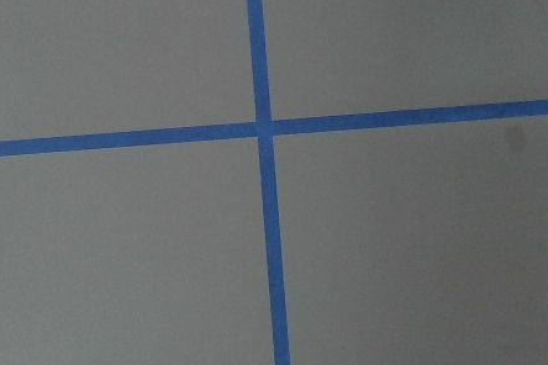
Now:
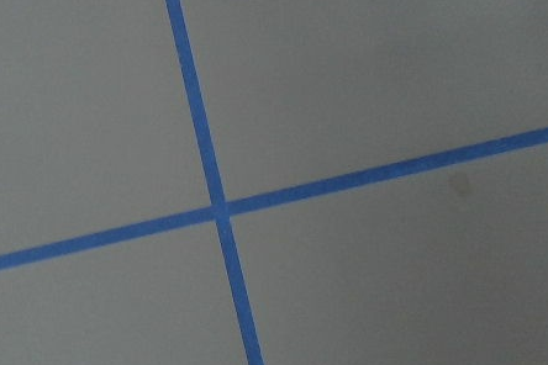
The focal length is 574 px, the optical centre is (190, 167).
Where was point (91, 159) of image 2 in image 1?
[137, 52]
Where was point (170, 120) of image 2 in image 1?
[227, 23]
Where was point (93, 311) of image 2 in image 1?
[116, 210]
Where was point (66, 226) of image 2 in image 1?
[99, 119]
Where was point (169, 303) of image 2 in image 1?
[197, 214]
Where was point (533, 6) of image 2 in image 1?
out of view
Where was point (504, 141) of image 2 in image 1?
out of view
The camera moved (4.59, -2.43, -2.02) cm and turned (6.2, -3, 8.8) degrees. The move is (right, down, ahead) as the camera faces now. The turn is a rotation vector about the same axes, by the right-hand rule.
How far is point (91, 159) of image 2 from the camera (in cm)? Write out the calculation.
In image 1: (137, 52)
Lens distortion: small
Without the rotation = (137, 52) rotated by (-6.2, 3, -8.8) degrees = (156, 123)
Parallax in x = 156 - 91 = 65 px
Pixels from centre = 156 - 190 = -34 px
Depth = (focal length × move right - pixels from centre × move ahead) / parallax = (574 × 4.59 - (-34) × (-2.02)) / 65 = (2634.66 - 68.68) / 65 = 2565.98 / 65 = 39.5 cm
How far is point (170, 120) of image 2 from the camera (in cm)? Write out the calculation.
In image 1: (227, 23)
Lens distortion: small
Without the rotation = (227, 23) rotated by (-6.2, 3, -8.8) degrees = (239, 81)
Parallax in x = 239 - 170 = 69 px
Pixels from centre = 239 - 190 = 49 px
Depth = (focal length × move right - pixels from centre × move ahead) / parallax = (574 × 4.59 - 49 × (-2.02)) / 69 = (2634.66 - (-98.98)) / 69 = 2733.64 / 69 = 39.6 cm
